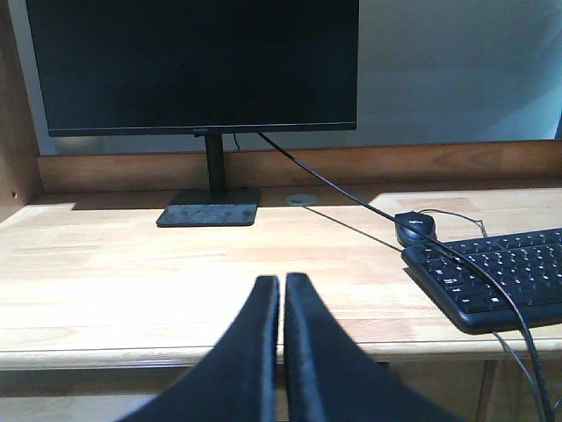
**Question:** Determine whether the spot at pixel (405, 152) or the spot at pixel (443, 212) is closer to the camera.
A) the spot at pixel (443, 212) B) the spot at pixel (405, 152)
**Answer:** A)

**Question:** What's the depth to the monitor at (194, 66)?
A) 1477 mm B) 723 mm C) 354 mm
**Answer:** B)

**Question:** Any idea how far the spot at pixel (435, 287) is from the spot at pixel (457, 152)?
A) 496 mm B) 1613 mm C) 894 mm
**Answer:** A)

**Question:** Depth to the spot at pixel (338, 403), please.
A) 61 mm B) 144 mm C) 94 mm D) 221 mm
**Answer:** A)

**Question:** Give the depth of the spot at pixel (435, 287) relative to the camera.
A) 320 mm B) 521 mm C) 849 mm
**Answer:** B)

